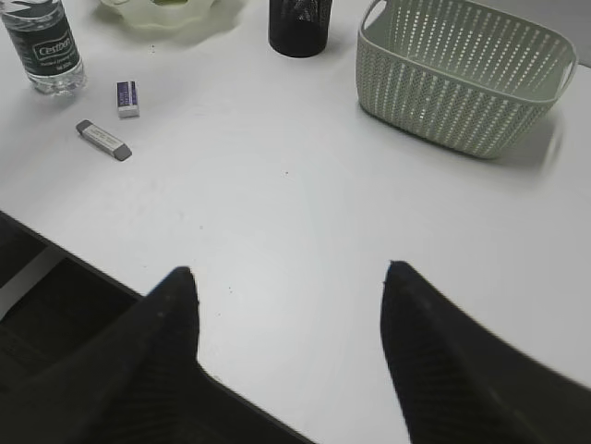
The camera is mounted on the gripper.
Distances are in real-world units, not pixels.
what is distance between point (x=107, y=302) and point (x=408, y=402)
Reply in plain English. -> Just about 43.5 inches.
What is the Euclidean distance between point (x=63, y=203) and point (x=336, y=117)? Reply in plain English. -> That's roughly 11.3 inches.
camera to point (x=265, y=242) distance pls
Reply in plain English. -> Close to 15.5 inches.
